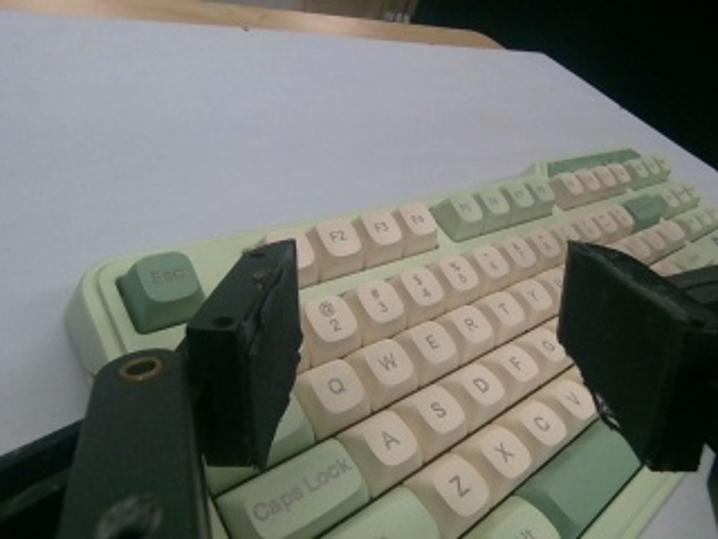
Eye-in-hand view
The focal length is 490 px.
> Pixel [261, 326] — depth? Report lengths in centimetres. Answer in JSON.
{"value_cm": 7.8}
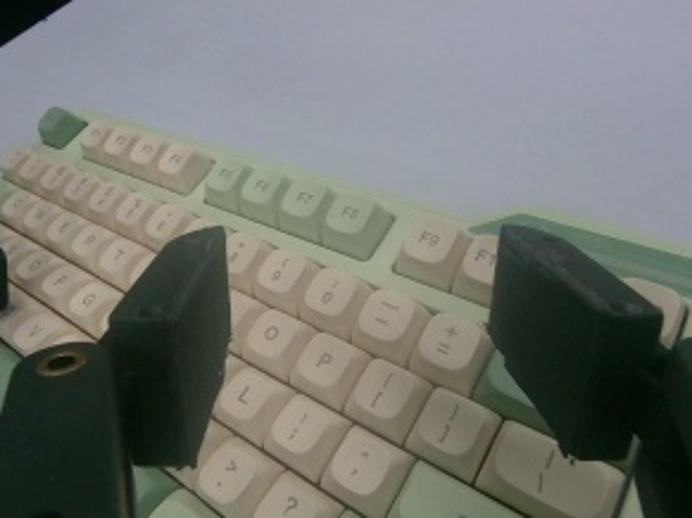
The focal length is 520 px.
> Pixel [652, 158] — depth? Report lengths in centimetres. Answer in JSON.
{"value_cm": 20.8}
